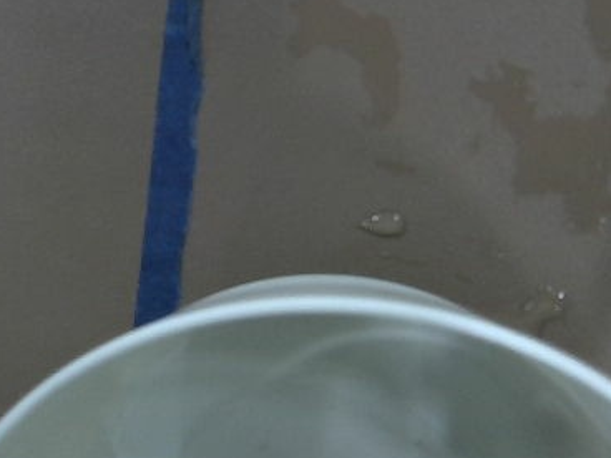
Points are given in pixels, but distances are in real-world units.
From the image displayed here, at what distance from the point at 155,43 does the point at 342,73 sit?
1.57 inches

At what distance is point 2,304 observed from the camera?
175 millimetres

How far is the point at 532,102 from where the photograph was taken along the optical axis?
145mm

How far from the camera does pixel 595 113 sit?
14.3 cm

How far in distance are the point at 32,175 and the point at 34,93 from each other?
0.72 inches

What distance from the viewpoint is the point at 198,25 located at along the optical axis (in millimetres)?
155

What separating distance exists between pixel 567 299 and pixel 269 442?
0.07 metres

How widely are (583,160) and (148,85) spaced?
0.09m

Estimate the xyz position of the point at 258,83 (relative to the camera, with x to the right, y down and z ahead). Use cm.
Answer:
(-1.0, -2.9, 15.4)

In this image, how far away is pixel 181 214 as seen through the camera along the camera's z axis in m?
0.16

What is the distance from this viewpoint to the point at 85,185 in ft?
0.54

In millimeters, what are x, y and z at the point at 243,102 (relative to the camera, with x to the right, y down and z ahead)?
(-13, -26, 156)

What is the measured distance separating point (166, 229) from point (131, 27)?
44 mm

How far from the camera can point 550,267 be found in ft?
0.49

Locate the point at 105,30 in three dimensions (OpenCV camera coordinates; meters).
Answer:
(-0.042, -0.042, 0.159)

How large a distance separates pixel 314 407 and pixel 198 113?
0.07m

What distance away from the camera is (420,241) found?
15.3 cm

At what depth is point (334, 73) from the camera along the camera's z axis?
15.1cm
